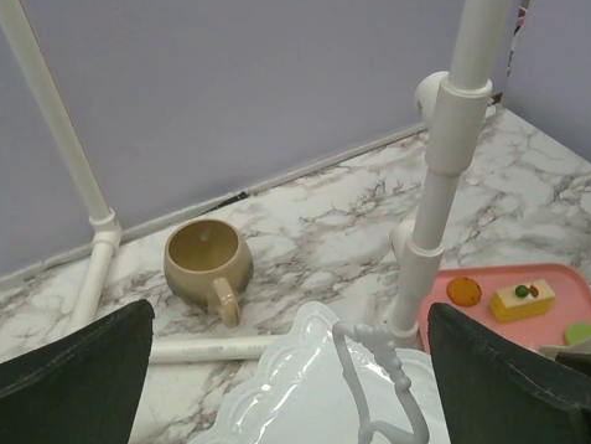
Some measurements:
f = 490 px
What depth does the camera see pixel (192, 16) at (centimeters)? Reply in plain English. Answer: Roughly 57.4 cm.
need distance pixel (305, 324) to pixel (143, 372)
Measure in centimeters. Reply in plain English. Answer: Looks like 13.9 cm.
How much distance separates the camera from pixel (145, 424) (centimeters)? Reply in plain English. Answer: I'd say 49.3 cm.
